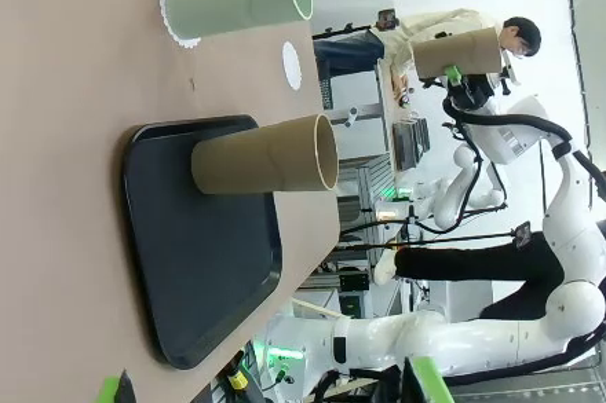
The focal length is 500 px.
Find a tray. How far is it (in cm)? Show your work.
Pixel: (204, 267)
Edge pixels: (183, 121), (222, 342)
Size in pixels = sqrt((222 - 183)^2 + (342 - 121)^2) = 224 px
Physical size ≈ 26.5 cm
Depth = focal length * physical size / size in pixels = 500 * 26.5 / 224 = 59.2 cm
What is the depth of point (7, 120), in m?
0.336
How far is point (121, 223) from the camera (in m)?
0.457
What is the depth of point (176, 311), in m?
0.524
